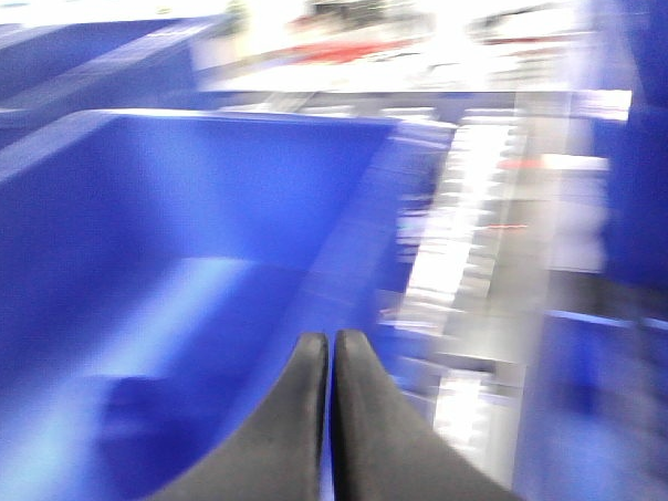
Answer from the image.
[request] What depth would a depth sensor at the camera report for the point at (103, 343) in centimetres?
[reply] 50.5 cm
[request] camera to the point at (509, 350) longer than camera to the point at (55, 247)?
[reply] nope
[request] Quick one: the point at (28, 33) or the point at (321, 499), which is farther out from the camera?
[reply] the point at (28, 33)
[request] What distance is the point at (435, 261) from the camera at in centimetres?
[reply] 58.8 cm
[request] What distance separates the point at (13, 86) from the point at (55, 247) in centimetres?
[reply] 61.8 cm
